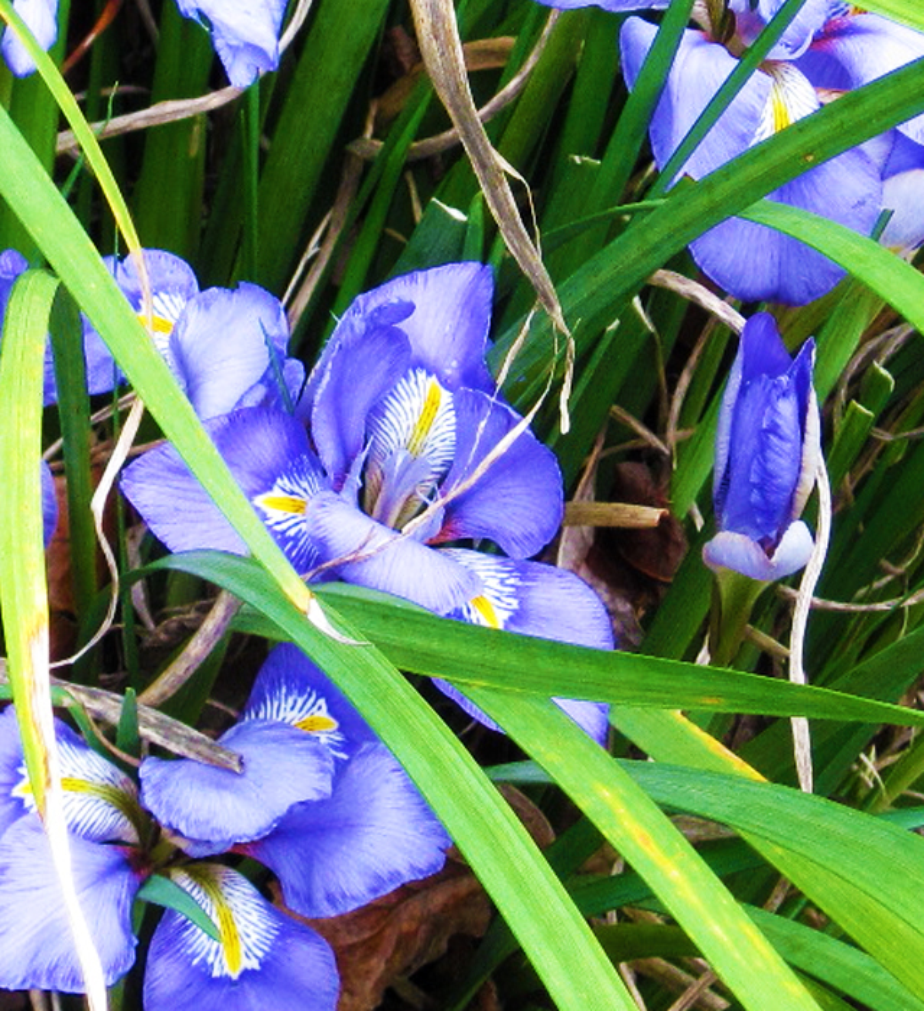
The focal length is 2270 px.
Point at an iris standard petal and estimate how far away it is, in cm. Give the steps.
Location: (354, 839)
Edges: (280, 883), (422, 799)
Span in the image = √((422 − 280)² + (883 − 799)²) = 165 px
Actual span ≈ 2.2 cm
Depth = focal length × actual span ÷ span in the image = 2270 × 2.2 ÷ 165 = 30.3 cm
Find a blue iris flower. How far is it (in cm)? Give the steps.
Location: (399, 471)
Edges: (234, 410), (602, 605)
Span in the image = √((602 − 234)² + (605 − 410)²) = 416 px
Actual span ≈ 5.8 cm
Depth = focal length × actual span ÷ span in the image = 2270 × 5.8 ÷ 416 = 31.6 cm
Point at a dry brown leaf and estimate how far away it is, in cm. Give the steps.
Location: (413, 922)
Edges: (341, 977), (546, 821)
Span in the image = √((546 − 341)² + (977 − 821)²) = 258 px
Actual span ≈ 4.1 cm
Depth = focal length × actual span ÷ span in the image = 2270 × 4.1 ÷ 258 = 36.1 cm
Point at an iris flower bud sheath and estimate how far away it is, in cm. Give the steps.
Location: (761, 470)
Edges: (726, 657), (773, 319)
Span in the image = √((773 − 726)² + (657 − 319)²) = 341 px
Actual span ≈ 4.6 cm
Depth = focal length × actual span ÷ span in the image = 2270 × 4.6 ÷ 341 = 30.6 cm
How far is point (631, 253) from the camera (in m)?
0.296
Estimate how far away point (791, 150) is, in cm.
28.3
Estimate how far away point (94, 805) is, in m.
0.309
